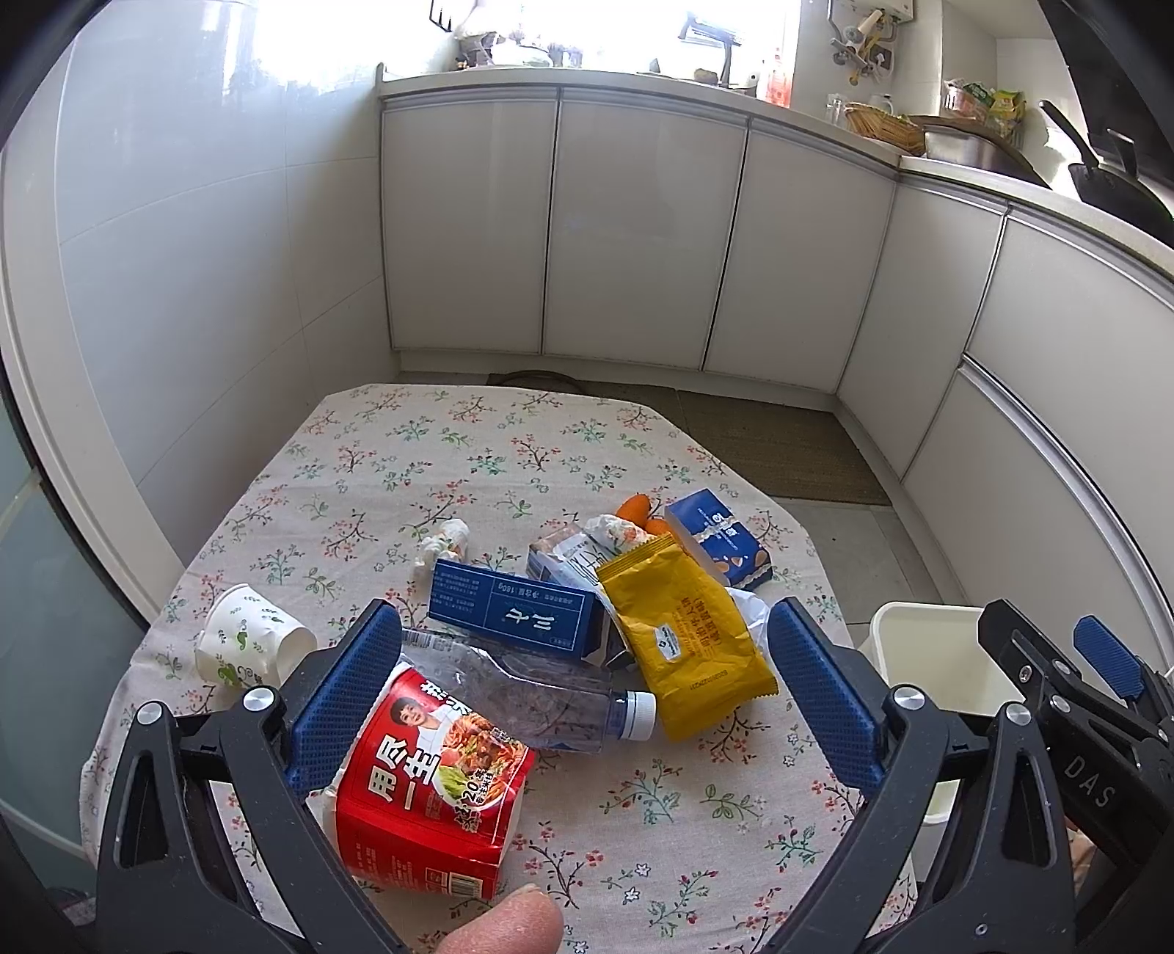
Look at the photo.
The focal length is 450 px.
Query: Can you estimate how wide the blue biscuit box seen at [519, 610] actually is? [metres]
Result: roughly 0.041 metres
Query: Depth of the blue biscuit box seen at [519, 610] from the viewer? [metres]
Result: roughly 0.259 metres
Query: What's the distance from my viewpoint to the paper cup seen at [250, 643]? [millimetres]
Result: roughly 226 millimetres
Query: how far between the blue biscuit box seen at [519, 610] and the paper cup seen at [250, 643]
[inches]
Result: roughly 7.5 inches
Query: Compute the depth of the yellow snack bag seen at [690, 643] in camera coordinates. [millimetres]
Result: roughly 268 millimetres
